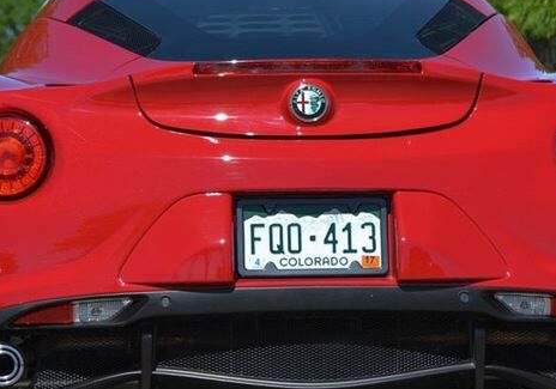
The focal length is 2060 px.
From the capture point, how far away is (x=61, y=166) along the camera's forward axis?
15.8 ft

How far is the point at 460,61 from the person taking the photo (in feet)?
17.3

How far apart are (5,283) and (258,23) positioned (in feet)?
3.80

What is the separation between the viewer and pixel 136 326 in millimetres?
4810

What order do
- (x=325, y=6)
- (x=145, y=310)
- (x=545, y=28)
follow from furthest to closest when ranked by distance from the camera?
1. (x=545, y=28)
2. (x=325, y=6)
3. (x=145, y=310)

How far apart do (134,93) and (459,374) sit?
1.01 metres

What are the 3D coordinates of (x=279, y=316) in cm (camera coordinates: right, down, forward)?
(0, 28, 478)

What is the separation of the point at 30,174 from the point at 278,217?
1.94 ft

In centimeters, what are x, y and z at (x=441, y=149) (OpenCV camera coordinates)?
(38, -11, 483)

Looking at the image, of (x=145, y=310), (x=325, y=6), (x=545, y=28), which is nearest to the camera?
(x=145, y=310)

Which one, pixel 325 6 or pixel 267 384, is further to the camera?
pixel 325 6

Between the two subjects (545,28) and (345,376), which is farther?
(545,28)

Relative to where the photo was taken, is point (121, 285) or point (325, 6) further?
point (325, 6)

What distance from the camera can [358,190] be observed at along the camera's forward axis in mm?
4776

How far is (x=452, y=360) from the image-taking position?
486 cm

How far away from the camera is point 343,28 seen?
5524mm

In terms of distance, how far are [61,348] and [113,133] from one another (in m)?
0.53

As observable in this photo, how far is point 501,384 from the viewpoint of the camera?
5.00m

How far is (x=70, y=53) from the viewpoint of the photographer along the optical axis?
17.6 ft

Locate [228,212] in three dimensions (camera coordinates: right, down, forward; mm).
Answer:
(-115, 41, 4762)

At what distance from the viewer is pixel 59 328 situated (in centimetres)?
480

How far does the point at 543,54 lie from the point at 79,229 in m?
61.2

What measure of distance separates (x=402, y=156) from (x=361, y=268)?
28cm
